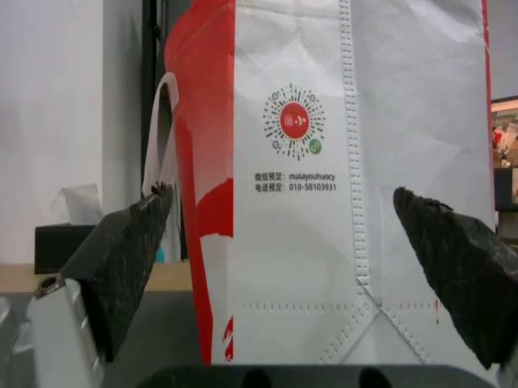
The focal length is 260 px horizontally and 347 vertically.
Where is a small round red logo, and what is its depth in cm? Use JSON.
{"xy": [294, 115], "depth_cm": 19.4}
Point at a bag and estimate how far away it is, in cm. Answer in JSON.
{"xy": [317, 106], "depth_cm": 19.6}
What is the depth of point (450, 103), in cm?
19.7
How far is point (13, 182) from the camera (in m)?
0.81
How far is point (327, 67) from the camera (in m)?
0.20
